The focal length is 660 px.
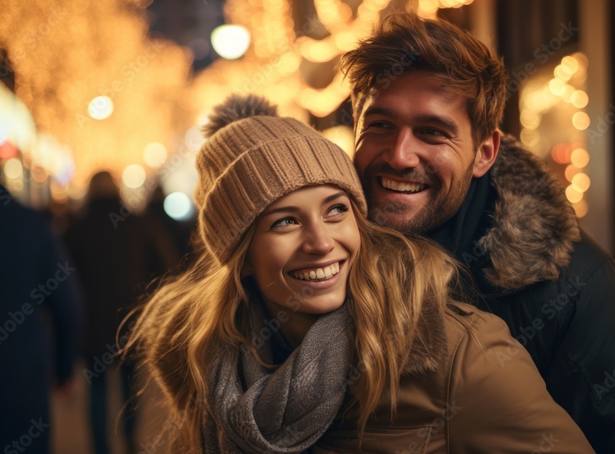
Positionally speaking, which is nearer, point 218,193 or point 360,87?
point 218,193

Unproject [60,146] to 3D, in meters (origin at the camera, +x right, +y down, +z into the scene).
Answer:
(-7.48, -2.44, 20.15)

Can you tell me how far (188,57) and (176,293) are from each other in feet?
62.2

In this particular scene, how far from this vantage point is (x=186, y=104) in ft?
79.0

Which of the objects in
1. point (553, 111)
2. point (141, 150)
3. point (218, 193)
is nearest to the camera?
point (218, 193)

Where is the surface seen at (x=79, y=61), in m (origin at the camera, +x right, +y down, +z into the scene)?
(-4.61, -3.34, 13.47)

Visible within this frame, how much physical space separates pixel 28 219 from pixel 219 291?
2.18 m

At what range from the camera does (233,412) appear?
194 centimetres

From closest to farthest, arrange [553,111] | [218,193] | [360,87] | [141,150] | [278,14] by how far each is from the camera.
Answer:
[218,193], [360,87], [553,111], [278,14], [141,150]

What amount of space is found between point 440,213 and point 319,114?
859cm

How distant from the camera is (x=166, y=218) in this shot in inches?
245

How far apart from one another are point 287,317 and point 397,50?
3.22 ft

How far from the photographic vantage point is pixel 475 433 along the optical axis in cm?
171

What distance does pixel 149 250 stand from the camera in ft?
18.5

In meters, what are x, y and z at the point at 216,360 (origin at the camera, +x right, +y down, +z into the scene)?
(-0.29, 0.43, 2.12)

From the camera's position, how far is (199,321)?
226 centimetres

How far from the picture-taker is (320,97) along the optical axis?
34.9ft

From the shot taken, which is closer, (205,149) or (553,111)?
(205,149)

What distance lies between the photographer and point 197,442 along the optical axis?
88.1 inches

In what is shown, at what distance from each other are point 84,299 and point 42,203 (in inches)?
637

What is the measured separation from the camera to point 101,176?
5853mm

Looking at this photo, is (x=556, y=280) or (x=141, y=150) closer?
(x=556, y=280)

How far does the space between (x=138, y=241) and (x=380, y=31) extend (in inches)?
147
